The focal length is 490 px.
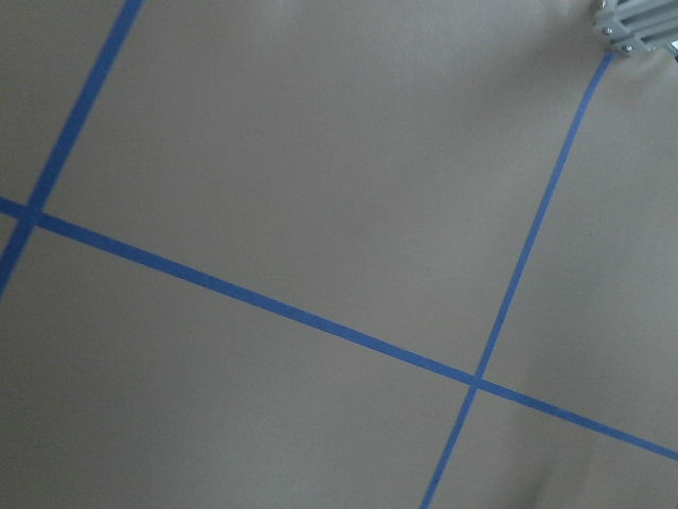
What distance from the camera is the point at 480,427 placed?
0.482 m

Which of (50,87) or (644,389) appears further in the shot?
(644,389)

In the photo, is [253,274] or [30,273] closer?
[30,273]

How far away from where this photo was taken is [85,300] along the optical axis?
0.338 meters

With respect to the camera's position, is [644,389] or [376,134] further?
[644,389]

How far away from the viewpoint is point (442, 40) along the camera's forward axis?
0.420 m

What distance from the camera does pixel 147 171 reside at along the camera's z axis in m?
0.344

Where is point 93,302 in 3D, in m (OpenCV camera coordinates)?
(-0.170, 0.032, 0.340)

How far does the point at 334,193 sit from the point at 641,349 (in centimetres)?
41.4

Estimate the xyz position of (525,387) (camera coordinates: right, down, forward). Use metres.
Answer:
(0.190, 0.133, 0.499)

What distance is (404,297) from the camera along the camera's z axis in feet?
1.422

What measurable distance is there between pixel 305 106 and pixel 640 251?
40.7 centimetres

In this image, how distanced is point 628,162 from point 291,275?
1.259 ft

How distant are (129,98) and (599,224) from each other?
0.456m

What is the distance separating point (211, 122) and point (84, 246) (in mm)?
123

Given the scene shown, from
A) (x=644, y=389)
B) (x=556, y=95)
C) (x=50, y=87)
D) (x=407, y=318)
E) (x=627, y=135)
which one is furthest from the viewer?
(x=644, y=389)

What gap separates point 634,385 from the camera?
560mm

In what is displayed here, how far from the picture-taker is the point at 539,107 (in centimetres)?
46.7

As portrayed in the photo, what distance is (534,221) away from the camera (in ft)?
1.573

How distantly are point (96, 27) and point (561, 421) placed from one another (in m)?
0.552

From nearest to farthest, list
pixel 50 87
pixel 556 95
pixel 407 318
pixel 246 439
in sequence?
1. pixel 50 87
2. pixel 246 439
3. pixel 407 318
4. pixel 556 95

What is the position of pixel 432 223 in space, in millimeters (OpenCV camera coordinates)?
(83, -30, 436)

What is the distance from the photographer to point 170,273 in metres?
0.357
